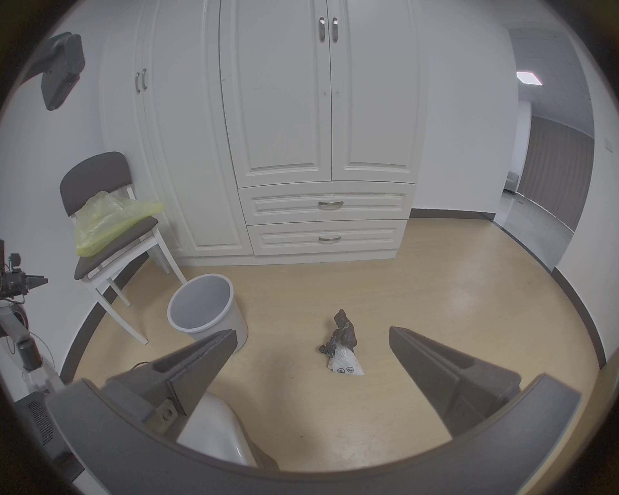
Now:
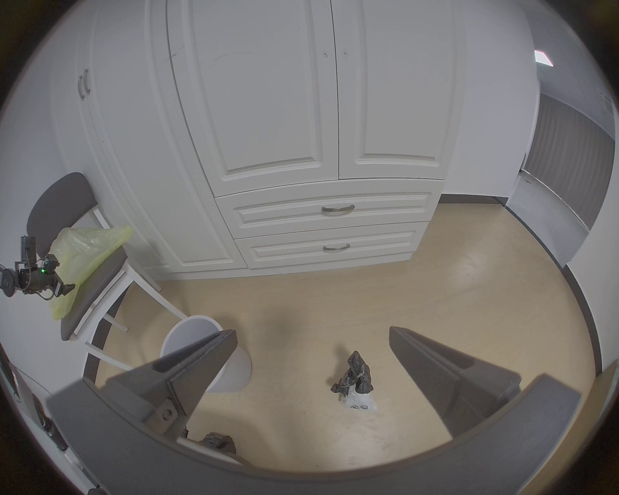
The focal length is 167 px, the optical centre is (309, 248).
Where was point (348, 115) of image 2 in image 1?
[338, 135]
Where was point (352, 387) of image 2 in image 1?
[338, 343]
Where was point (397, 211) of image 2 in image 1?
[379, 209]
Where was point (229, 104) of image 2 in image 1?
[258, 122]
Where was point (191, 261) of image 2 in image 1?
[205, 246]
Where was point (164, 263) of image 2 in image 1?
[179, 246]
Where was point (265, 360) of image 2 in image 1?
[260, 329]
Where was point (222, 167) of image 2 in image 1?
[248, 165]
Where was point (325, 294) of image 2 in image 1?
[318, 279]
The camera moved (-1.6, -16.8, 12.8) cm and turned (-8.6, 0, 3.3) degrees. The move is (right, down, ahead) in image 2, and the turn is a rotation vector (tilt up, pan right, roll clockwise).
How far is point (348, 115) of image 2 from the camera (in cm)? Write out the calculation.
Same point in image 1: (338, 135)
Lens distortion: too large to triangulate
Depth by eye: about 34.2 cm
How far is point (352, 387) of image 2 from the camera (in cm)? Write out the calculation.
Same point in image 1: (338, 343)
Lens distortion: too large to triangulate
Depth by eye: about 37.5 cm
